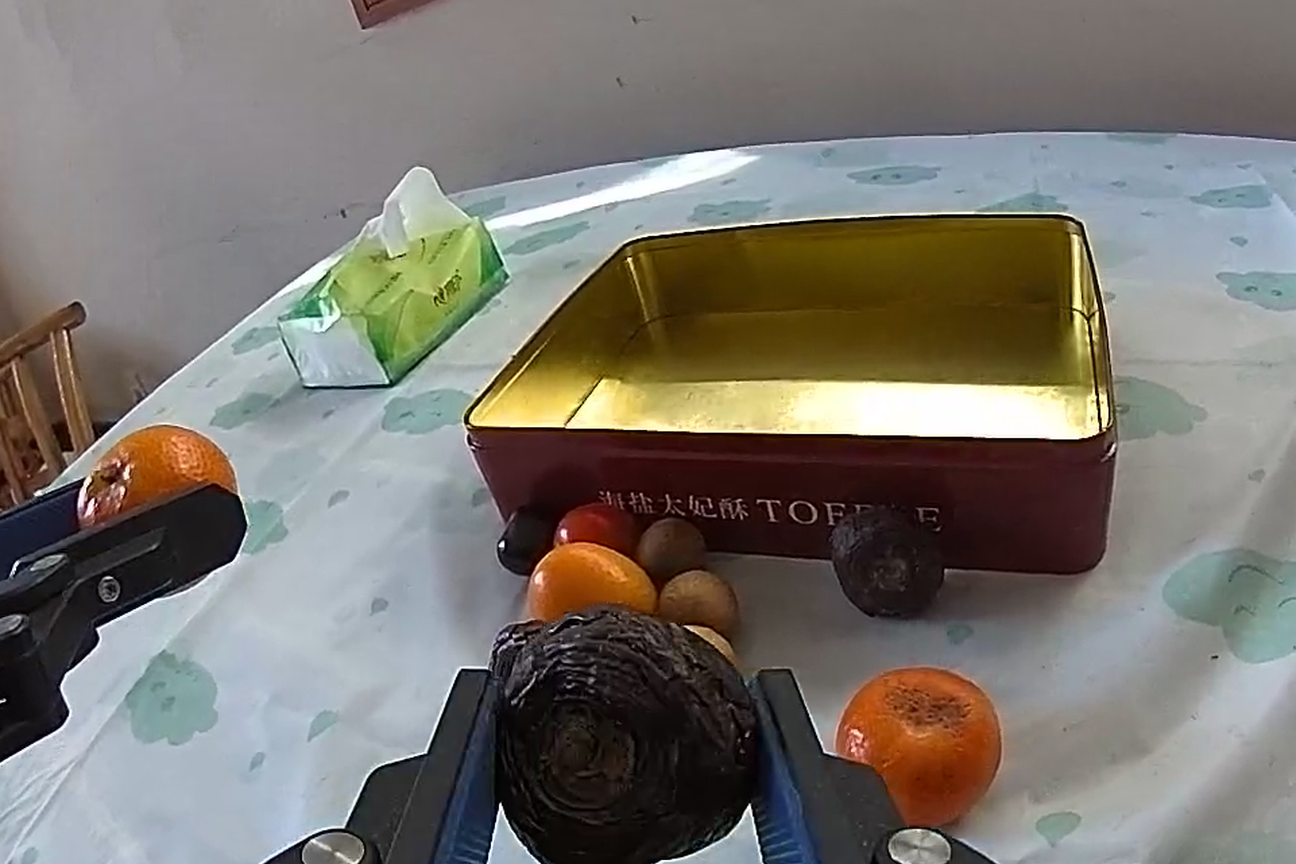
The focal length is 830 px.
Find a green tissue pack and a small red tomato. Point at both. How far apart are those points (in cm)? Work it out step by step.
Green tissue pack: pixel (422, 268), depth ≈ 50.2 cm
Small red tomato: pixel (595, 523), depth ≈ 28.5 cm
Difference across the image ≈ 19.0 cm
Depth difference = 50.2 - 28.5 = 21.7 cm
Distance = √(difference across the image² + depth difference²) = √(19.0² + 21.7²) = 28.8 cm
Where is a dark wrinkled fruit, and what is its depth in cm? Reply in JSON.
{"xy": [625, 731], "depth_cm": 10.1}
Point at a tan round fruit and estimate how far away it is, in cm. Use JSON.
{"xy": [699, 597], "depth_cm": 25.1}
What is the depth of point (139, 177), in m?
1.326
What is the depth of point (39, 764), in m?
0.297
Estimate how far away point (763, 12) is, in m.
0.694
